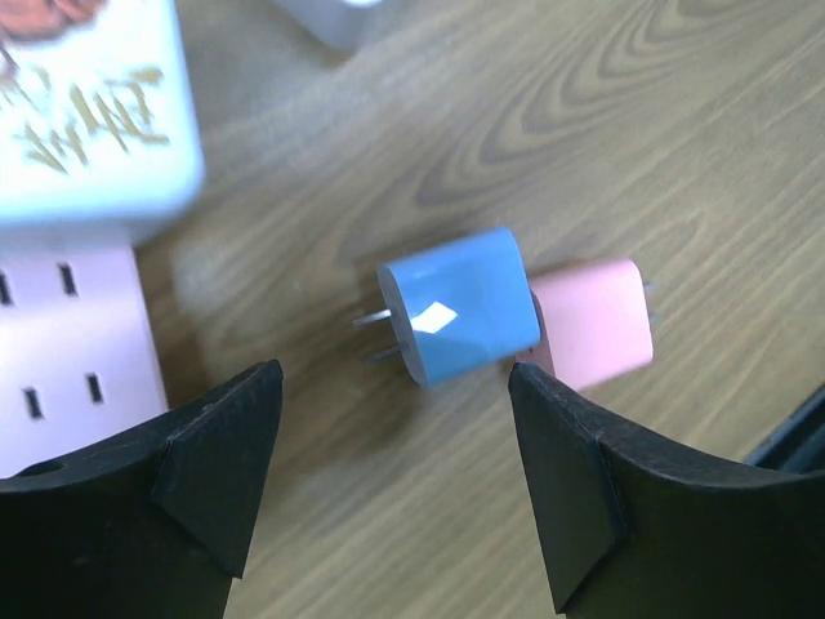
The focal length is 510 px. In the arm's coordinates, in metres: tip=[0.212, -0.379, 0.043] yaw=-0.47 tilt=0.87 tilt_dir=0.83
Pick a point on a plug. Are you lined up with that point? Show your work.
Plug: at (459, 310)
Where the gripper would land, going straight down: (373, 358)
Offset right in the picture ≈ 0.020 m
Offset up in the picture ≈ 0.018 m
Picture right, in the arm's axes = (cos(yaw), sin(yaw)) = (cos(-0.47), sin(-0.47)) = (0.892, -0.453)
Picture up, in the arm's axes = (-sin(yaw), cos(yaw)) = (0.453, 0.892)
Move = offset right × picture right + offset up × picture up = 0.020 × (0.892, -0.453) + 0.018 × (0.453, 0.892) = (0.026, 0.007) m
Goal = tip + move = (0.212, -0.379) + (0.026, 0.007) = (0.238, -0.372) m
Length of the move = √(0.026² + 0.007²) = 0.027 m
Lined up (within 0.02 m)? 0.027 ≥ 0.02, so no
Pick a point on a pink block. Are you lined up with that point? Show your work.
Pink block: at (591, 308)
Where the gripper would land, going straight down: (373, 358)
Offset right in the picture ≈ 0.068 m
Offset up in the picture ≈ 0.018 m
Picture right, in the arm's axes = (cos(yaw), sin(yaw)) = (cos(-0.47), sin(-0.47)) = (0.892, -0.453)
Picture up, in the arm's axes = (-sin(yaw), cos(yaw)) = (0.453, 0.892)
Move = offset right × picture right + offset up × picture up = 0.068 × (0.892, -0.453) + 0.018 × (0.453, 0.892) = (0.069, -0.015) m
Goal = tip + move = (0.212, -0.379) + (0.069, -0.015) = (0.281, -0.394) m
Length of the move = √(0.069² + (-0.015)²) = 0.071 m
Lined up (within 0.02 m)? 0.071 ≥ 0.02, so no
